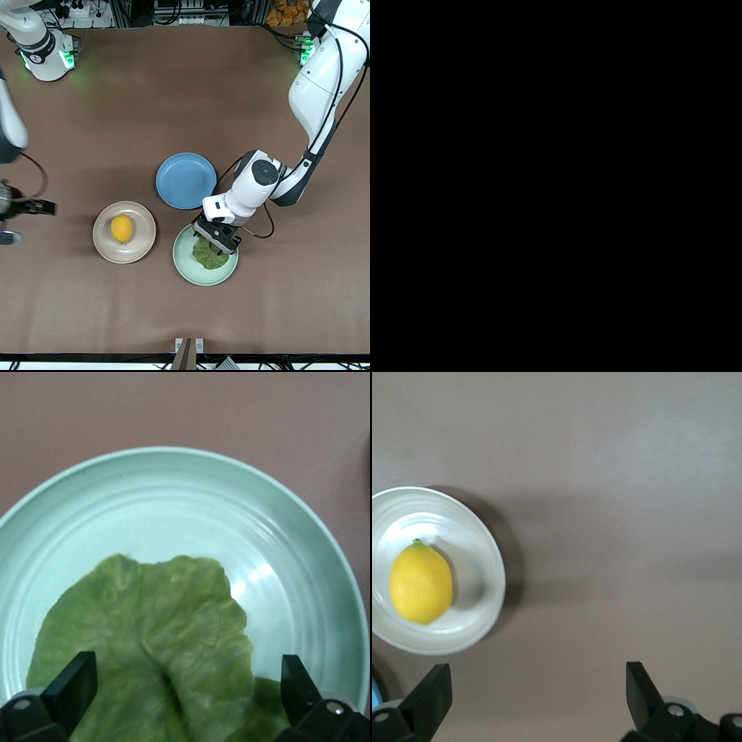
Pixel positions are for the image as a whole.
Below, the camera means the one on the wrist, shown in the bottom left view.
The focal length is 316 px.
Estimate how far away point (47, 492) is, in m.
0.18
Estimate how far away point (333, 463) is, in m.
0.23
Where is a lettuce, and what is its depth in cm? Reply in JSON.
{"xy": [149, 661], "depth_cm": 15.2}
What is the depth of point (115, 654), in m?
0.15
